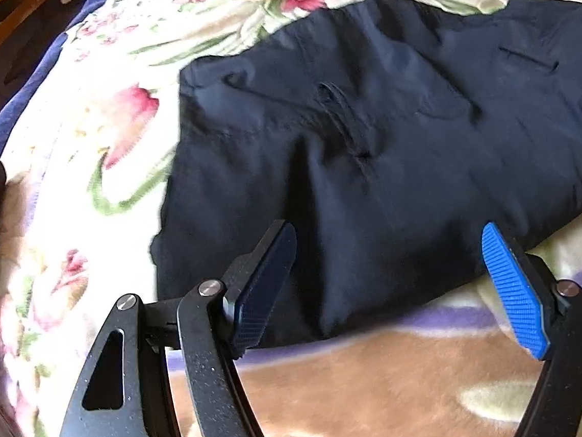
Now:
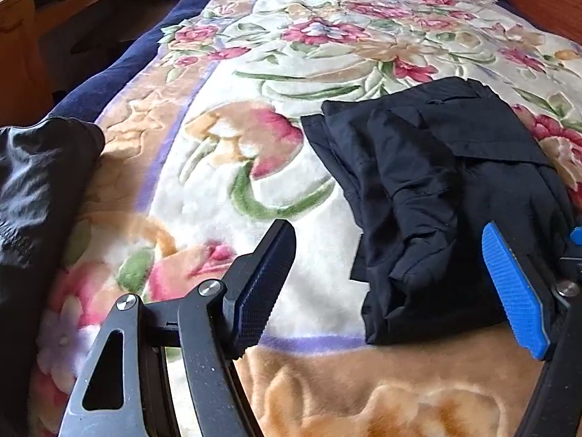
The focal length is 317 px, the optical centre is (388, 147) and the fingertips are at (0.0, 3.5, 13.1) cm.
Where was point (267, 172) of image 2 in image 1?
[117, 160]
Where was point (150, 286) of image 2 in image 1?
[32, 308]
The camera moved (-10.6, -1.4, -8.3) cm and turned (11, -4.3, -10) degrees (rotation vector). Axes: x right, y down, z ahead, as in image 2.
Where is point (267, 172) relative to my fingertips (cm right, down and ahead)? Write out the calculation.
In image 1: (117, 160)
Lens distortion: too large to triangulate
Estimated depth ≈ 30.3 cm
Right of the camera ≈ -12.3 cm
Down from the camera ≈ 2.6 cm
From the fingertips = (right, down, depth) - fingertips = (-12.3, 2.6, 30.3) - (0.0, 3.5, 13.1) = (-12.3, -0.9, 17.2) cm
Between the fingers? no
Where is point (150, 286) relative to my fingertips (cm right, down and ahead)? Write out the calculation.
In image 1: (32, 308)
Lens distortion: too large to triangulate
Estimated depth ≈ 17.3 cm
Right of the camera ≈ -18.2 cm
Down from the camera ≈ 10.6 cm
From the fingertips = (right, down, depth) - fingertips = (-18.2, 10.6, 17.3) - (0.0, 3.5, 13.1) = (-18.2, 7.1, 4.2) cm
Between the fingers? no
